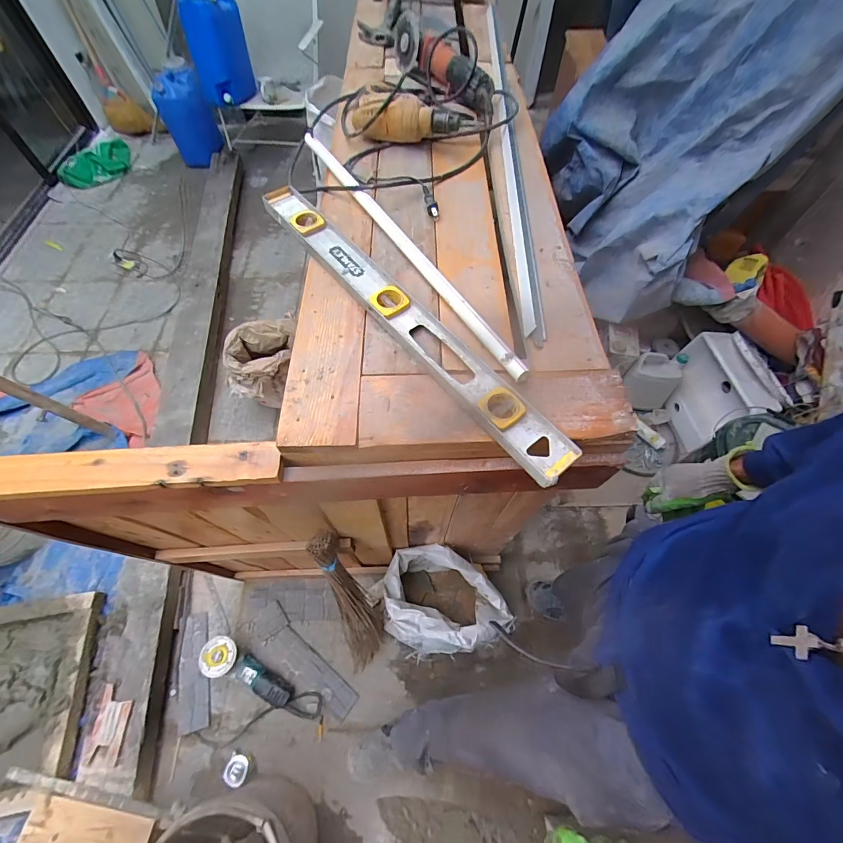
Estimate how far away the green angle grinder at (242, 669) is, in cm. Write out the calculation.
Edge pixels: (204, 646), (285, 707)
True size ≈ 29.0 cm
Apparent size = √((285 - 204)² + (707 - 646)²) = 101 px
Focal length ≈ 380 px
Depth = focal length · true size / apparent size = 380 · 29.0 / 101 = 109.1 cm
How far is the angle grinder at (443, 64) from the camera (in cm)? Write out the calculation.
Edge pixels: (393, 28), (492, 109)
True size ≈ 27.9 cm
Apparent size = √((492 - 393)² + (109 - 28)²) = 128 px
Depth = focal length · true size / apparent size = 380 · 27.9 / 128 = 82.8 cm
